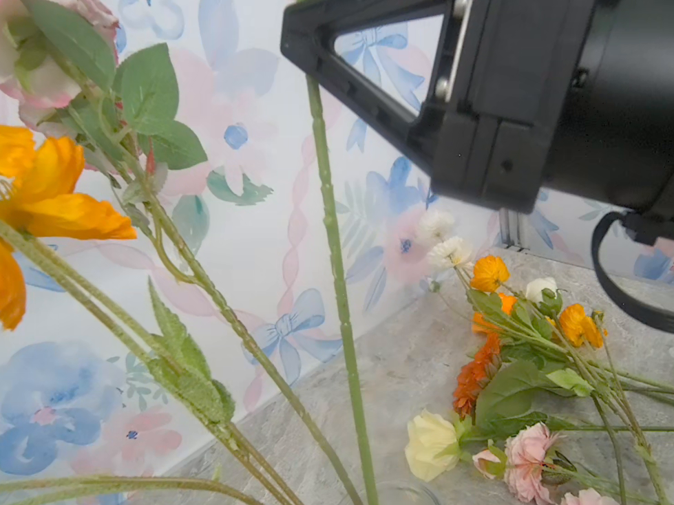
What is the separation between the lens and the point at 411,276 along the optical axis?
817 mm

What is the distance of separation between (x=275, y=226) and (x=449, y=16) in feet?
1.751

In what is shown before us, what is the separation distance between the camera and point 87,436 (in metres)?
0.569

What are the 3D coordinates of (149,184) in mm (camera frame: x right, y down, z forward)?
(-100, -32, 267)

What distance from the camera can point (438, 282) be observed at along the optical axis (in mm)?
821

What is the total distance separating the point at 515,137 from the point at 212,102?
537 mm

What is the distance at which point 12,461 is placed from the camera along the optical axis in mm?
530

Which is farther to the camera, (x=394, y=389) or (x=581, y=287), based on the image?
(x=581, y=287)

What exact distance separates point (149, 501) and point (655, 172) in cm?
62.8

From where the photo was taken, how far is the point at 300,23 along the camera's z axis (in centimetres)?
17.7

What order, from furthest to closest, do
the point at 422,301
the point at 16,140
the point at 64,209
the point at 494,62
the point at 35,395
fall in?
the point at 422,301, the point at 35,395, the point at 64,209, the point at 16,140, the point at 494,62

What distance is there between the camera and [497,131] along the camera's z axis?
11.9cm

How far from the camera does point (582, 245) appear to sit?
824 mm

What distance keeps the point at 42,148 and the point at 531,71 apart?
0.171 metres

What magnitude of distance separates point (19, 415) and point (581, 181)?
1.997ft

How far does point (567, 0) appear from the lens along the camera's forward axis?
0.111m

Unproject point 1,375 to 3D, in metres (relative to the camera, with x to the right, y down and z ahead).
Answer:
(-0.357, 0.127, 0.517)

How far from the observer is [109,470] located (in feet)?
1.929

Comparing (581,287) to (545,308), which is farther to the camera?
(581,287)

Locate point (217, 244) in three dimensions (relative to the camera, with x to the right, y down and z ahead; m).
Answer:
(-0.153, -0.005, 0.626)

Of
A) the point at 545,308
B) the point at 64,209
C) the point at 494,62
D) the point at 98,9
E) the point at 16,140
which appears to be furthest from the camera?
the point at 545,308

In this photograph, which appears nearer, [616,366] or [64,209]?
[64,209]

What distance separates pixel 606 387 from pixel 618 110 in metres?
0.461
